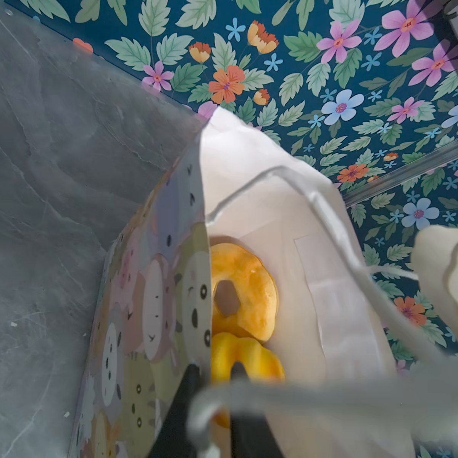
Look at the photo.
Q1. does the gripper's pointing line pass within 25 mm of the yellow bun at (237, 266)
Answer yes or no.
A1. no

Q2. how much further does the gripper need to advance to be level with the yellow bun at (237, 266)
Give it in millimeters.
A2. roughly 133 mm

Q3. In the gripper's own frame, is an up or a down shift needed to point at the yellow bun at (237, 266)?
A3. down

